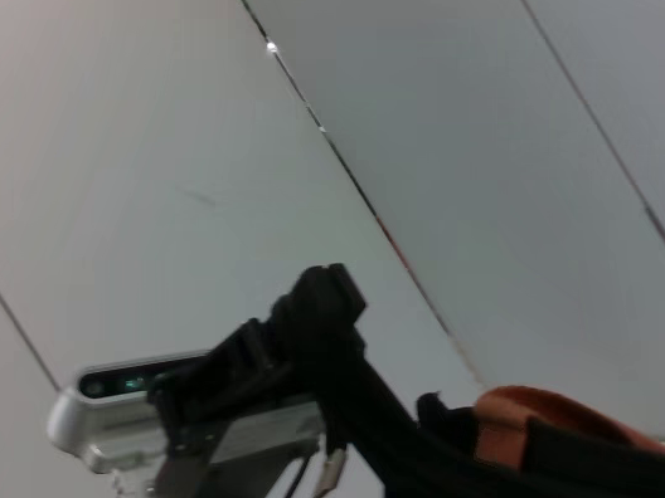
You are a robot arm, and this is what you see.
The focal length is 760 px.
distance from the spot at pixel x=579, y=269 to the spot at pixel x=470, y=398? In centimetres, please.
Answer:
32.3 cm
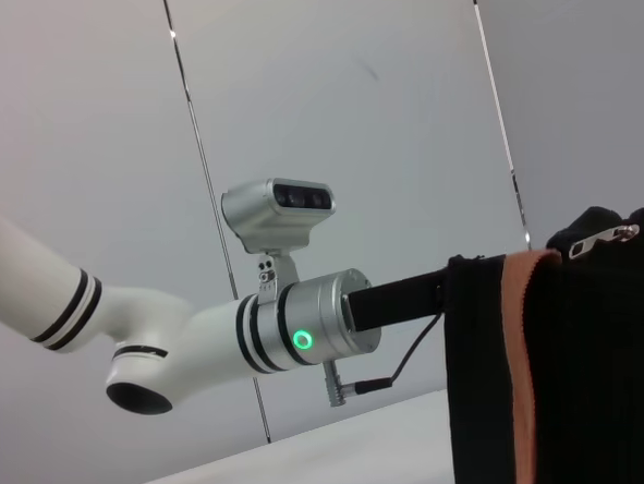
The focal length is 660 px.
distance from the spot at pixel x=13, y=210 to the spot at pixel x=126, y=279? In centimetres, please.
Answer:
14.7 cm
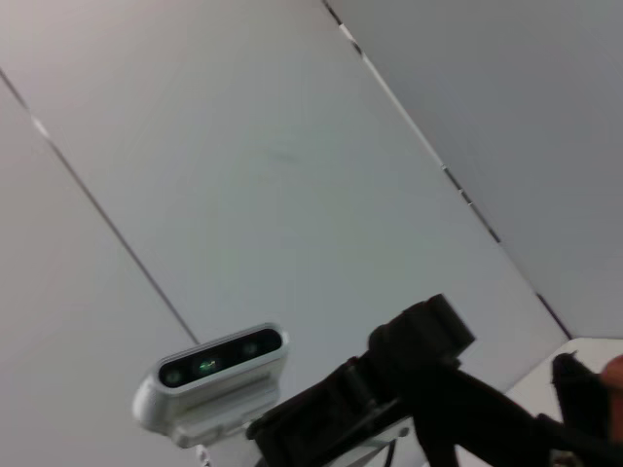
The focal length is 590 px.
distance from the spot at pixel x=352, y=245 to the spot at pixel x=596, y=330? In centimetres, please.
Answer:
32.4 cm
